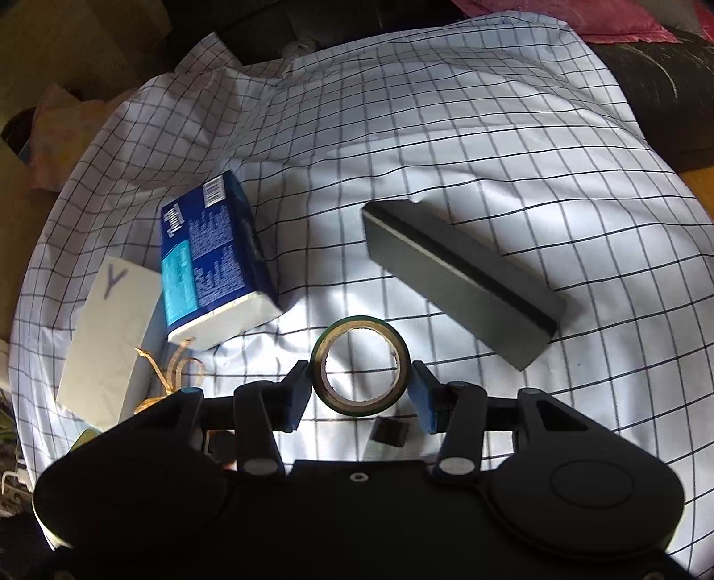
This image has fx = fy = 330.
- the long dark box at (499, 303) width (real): 5.9 cm.
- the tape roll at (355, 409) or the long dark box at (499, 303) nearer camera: The tape roll.
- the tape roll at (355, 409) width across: 4.0 cm.
